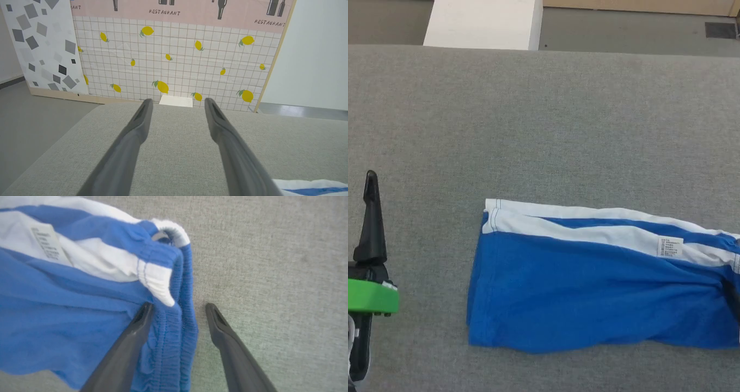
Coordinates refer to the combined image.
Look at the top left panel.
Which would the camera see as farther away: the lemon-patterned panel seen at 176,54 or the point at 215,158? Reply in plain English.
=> My answer is the lemon-patterned panel seen at 176,54.
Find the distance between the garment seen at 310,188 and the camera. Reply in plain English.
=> Close to 20.6 cm.
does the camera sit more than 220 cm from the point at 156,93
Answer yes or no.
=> No.
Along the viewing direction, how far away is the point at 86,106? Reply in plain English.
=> Estimated at 102.6 cm.
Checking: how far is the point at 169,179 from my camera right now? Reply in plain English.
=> I'd estimate 21.7 cm.
